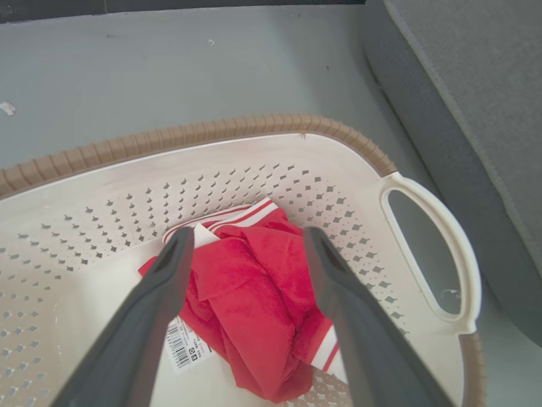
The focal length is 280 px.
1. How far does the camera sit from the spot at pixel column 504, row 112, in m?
Approximately 0.258 m
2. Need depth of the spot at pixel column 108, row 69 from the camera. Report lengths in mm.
Approximately 293 mm
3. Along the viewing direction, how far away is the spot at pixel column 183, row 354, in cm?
Approximately 24.4 cm
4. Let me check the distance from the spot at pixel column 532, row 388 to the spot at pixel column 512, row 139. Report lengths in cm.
Approximately 38.2 cm
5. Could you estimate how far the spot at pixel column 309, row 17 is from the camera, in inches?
Approximately 17.3 in
